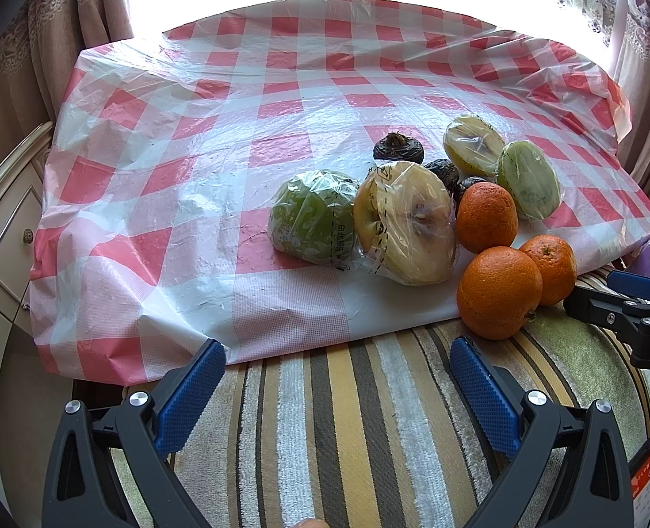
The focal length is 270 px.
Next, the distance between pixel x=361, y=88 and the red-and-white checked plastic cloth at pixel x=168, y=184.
My estimate is 30.1 centimeters.
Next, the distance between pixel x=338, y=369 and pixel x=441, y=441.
My estimate is 5.5 centimeters.
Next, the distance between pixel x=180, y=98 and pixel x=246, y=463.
My estimate is 42.5 centimeters.
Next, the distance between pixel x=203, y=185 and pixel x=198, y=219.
My estimate is 4.5 centimeters.
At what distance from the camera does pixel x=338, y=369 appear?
Approximately 11.3 centimeters.
